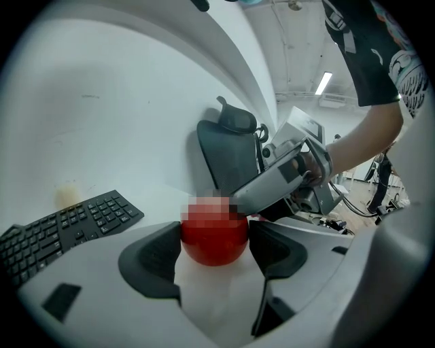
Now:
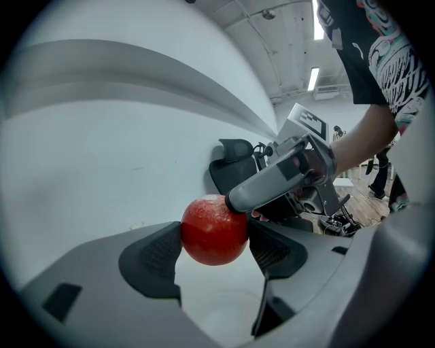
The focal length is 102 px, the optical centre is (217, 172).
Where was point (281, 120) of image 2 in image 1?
[282, 119]
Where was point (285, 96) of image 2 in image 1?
[291, 95]
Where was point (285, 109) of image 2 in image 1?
[288, 108]
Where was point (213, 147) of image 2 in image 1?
[207, 108]
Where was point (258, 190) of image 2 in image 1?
moved
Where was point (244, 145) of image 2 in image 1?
[246, 117]
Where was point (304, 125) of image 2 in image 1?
moved
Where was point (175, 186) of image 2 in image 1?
[139, 137]
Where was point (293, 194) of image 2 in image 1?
moved
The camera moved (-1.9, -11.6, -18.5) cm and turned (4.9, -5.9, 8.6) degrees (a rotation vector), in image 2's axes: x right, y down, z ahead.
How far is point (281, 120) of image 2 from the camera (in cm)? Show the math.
Match in image 1: (282, 119)
Lens distortion: too large to triangulate
Estimated depth ≈ 356.2 cm
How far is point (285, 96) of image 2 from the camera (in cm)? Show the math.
Match in image 1: (291, 95)
Lens distortion: too large to triangulate
Estimated depth ≈ 290.6 cm
